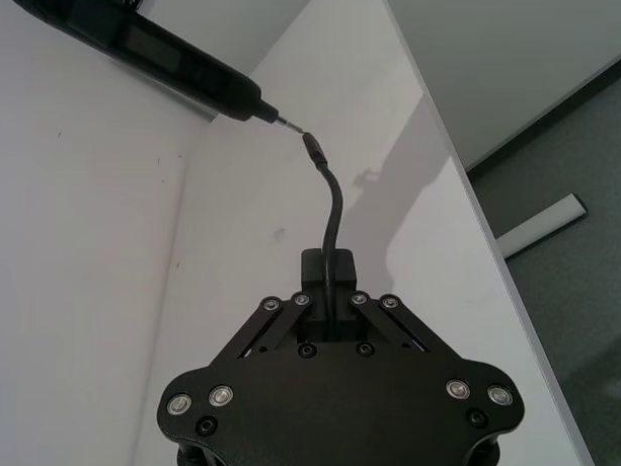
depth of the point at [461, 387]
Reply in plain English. I'd estimate 11 centimetres.
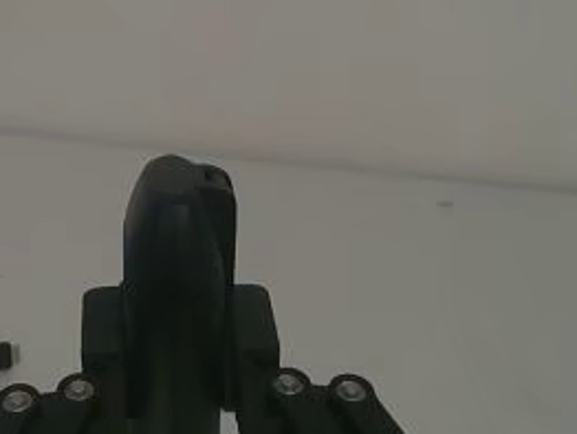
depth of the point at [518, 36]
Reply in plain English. I'd estimate 57 centimetres.
